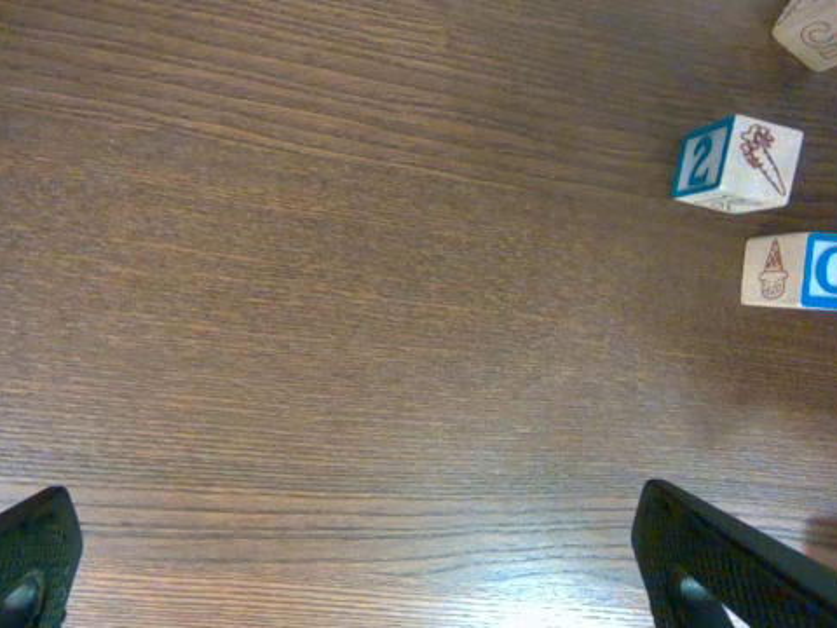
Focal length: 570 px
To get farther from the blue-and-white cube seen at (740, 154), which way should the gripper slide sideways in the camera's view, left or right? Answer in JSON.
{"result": "left"}
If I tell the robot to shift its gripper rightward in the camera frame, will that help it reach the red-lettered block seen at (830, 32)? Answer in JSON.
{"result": "yes"}
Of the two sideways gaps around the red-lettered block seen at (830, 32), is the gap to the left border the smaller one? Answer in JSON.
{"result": "no"}
